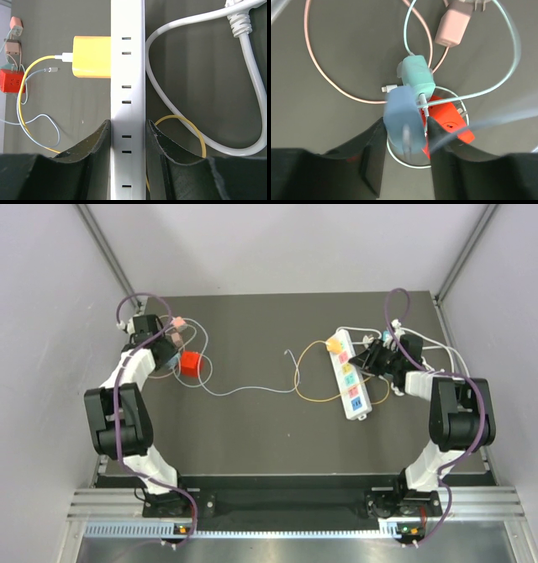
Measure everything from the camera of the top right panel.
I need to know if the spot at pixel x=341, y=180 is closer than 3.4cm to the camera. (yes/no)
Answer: No
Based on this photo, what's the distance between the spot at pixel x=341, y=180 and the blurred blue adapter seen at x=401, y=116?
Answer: Roughly 7cm
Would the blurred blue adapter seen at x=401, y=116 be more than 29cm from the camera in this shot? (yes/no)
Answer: No
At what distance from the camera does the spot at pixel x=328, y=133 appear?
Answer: Roughly 22cm
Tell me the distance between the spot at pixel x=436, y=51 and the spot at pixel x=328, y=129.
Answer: Roughly 18cm
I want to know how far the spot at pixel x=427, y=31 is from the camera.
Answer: Roughly 21cm
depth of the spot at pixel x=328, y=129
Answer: Roughly 22cm
